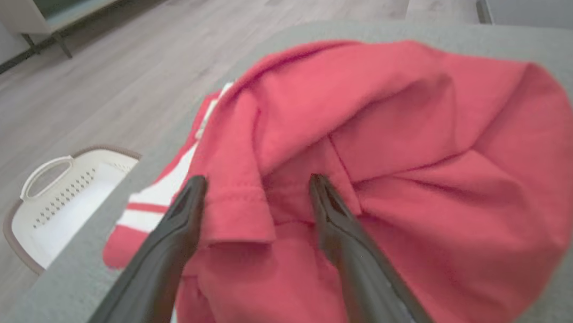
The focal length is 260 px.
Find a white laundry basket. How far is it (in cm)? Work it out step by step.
Location: (39, 205)
Edge pixels: (13, 249), (103, 145)
Size in the image = sqrt((103 - 13)^2 + (249 - 145)^2) = 138 px
Physical size: about 24.8 cm
Distance = focal length * physical size / size in the image = 260 * 24.8 / 138 = 46.7 cm
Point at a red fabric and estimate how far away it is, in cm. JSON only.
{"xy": [435, 130], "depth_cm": 9.3}
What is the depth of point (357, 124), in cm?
9.6
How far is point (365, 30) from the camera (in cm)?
27.9
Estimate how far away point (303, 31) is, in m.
0.336
